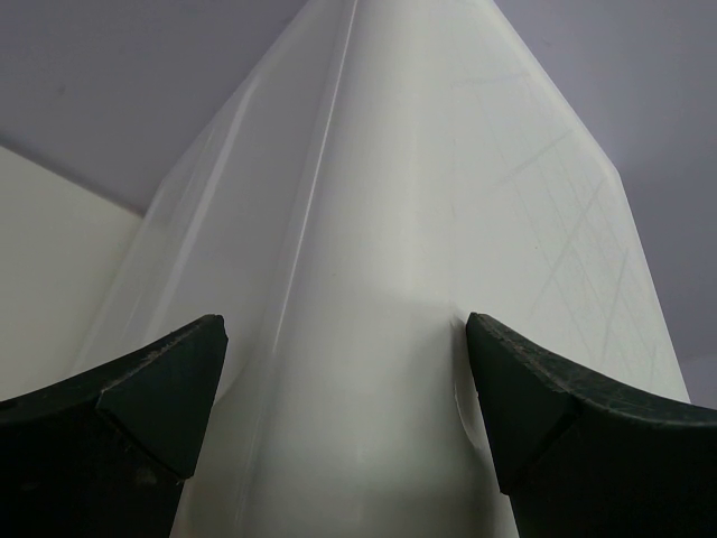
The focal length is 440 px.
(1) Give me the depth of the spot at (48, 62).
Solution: about 43.3 centimetres
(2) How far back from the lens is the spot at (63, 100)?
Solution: about 46.3 centimetres
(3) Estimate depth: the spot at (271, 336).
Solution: about 12.9 centimetres
